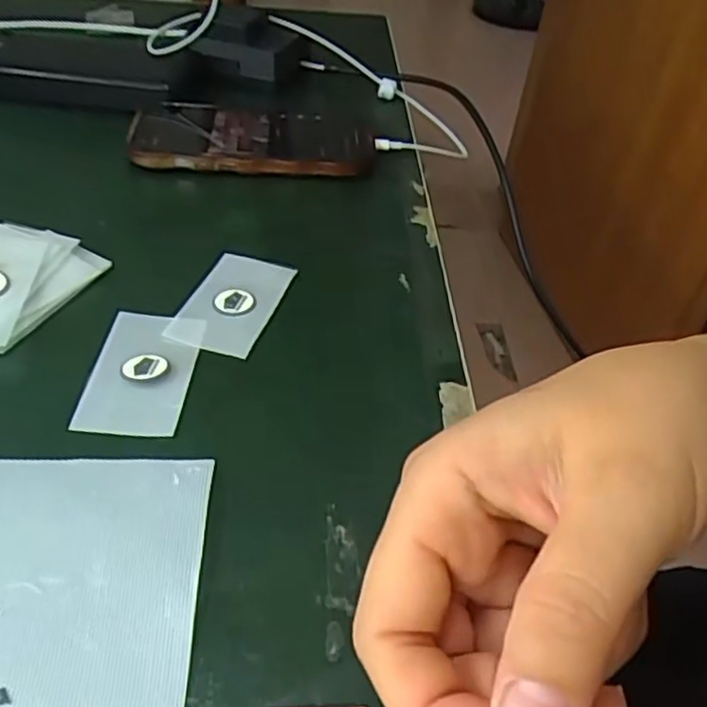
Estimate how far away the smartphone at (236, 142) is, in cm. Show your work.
Opposite edges: (127, 137), (376, 150)
True size parallel to the image plane ~ 16.2 cm
Apparent size = sqrt((376 - 127)**2 + (150 - 137)**2) = 249 px
Focal length ~ 690 px
Distance = focal length * true size / apparent size = 690 * 16.2 / 249 = 44.9 cm
